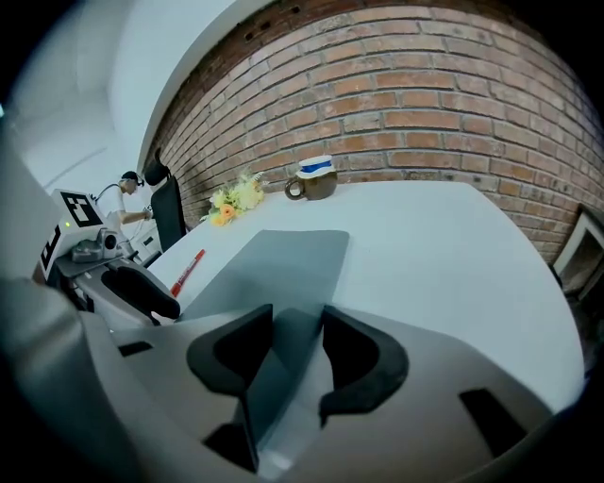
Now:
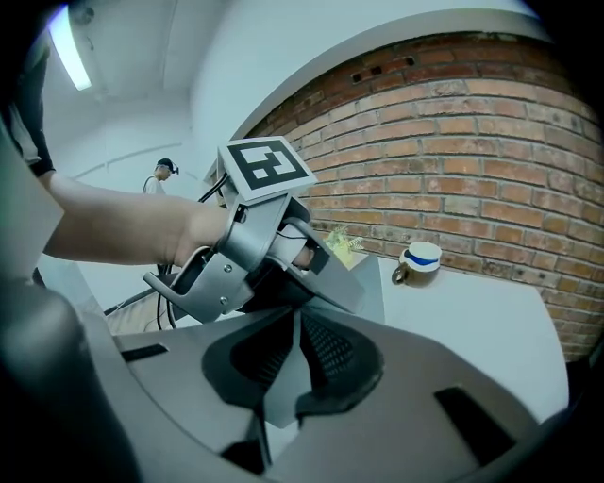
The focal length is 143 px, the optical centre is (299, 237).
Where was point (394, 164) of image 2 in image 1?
[289, 102]
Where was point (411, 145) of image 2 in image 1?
[300, 81]
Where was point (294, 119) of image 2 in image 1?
[201, 88]
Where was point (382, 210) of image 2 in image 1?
[290, 149]
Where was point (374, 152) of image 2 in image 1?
[270, 96]
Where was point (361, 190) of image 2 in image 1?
[267, 135]
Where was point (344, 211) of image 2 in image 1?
[259, 161]
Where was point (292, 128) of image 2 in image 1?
[200, 97]
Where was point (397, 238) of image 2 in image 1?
hidden
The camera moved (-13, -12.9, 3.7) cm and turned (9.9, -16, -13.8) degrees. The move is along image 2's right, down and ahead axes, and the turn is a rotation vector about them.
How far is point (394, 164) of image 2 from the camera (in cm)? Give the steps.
Same point in image 1: (289, 102)
Lens distortion: too large to triangulate
Depth by eye: about 39.2 cm
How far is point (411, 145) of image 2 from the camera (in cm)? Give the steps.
Same point in image 1: (300, 81)
Lens distortion: too large to triangulate
Depth by eye: about 33.0 cm
